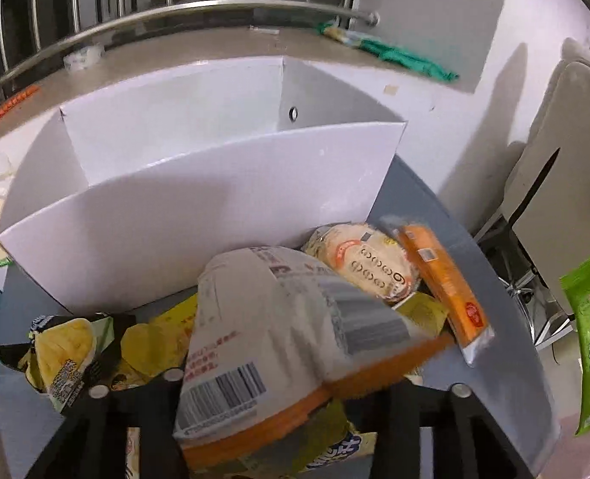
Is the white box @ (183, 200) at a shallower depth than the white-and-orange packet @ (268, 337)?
no
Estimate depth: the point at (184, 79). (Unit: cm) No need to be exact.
24 centimetres
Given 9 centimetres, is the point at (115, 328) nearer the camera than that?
no
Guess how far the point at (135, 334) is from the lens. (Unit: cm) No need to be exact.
14 centimetres
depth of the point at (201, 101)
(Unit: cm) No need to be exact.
27 centimetres
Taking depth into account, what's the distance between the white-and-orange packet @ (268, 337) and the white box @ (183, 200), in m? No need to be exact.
0.09 metres
